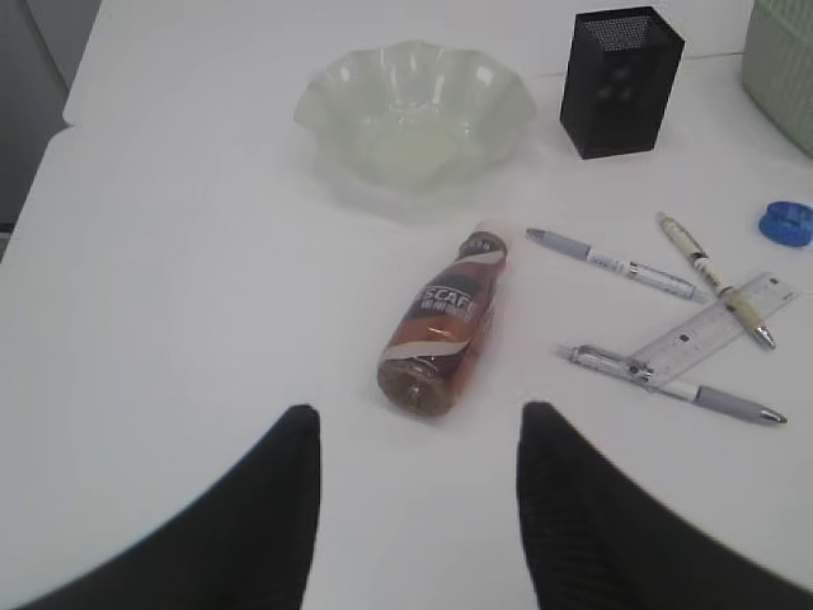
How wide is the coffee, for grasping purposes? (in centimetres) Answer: 5.4 centimeters
